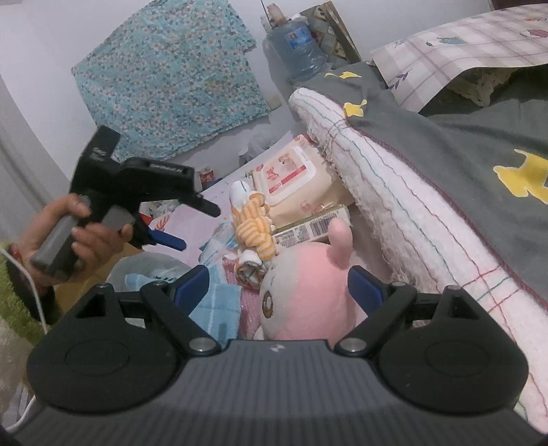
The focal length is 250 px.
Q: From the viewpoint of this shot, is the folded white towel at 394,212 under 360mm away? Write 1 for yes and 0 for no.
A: 1
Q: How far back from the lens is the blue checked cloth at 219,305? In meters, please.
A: About 0.228m from the camera.
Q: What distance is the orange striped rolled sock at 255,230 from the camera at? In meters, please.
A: The depth is 0.261m.
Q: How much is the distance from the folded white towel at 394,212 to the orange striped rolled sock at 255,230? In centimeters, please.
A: Approximately 13.7cm.
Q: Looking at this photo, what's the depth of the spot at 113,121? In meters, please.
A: It's about 1.736m away.
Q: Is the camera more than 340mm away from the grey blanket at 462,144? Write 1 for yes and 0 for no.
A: 0
